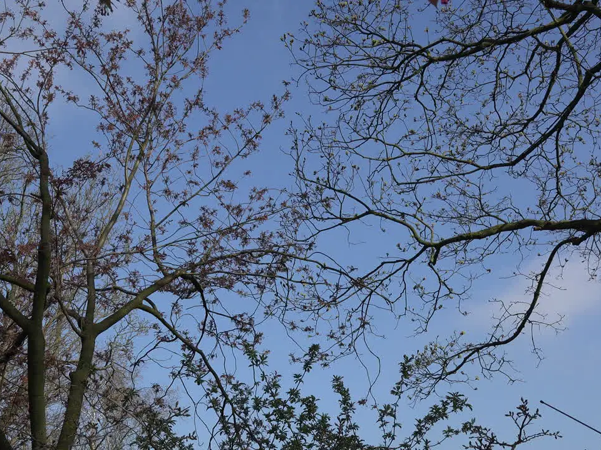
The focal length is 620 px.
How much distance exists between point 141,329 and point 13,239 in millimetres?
2717

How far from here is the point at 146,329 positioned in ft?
36.3

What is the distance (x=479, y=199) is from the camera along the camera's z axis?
6.41 metres

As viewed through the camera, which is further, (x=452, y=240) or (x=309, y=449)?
(x=452, y=240)

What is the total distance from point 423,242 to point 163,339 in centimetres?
280

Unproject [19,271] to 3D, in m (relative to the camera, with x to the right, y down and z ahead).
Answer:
(-3.11, 0.52, 6.73)

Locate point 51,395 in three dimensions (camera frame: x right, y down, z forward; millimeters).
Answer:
(-3945, 2710, 9665)

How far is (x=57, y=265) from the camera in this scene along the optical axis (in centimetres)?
547

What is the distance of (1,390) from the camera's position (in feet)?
27.5

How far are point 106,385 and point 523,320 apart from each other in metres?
4.49

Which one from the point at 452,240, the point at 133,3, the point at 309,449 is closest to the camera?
the point at 309,449

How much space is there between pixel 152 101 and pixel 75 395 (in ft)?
11.4

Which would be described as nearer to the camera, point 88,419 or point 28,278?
point 28,278

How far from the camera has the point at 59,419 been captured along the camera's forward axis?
10851 mm

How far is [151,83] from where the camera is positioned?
7352 mm

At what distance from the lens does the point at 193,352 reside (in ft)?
20.2

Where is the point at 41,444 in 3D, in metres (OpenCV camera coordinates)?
(-2.10, 1.78, 4.95)

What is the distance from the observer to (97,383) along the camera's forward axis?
21.3ft

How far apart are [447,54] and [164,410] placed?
4.44 meters

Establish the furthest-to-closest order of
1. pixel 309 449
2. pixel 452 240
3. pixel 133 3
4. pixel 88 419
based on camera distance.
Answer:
1. pixel 88 419
2. pixel 133 3
3. pixel 452 240
4. pixel 309 449

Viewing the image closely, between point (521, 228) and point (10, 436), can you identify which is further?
point (10, 436)

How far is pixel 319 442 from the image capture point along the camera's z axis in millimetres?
5245

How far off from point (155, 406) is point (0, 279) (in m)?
1.85
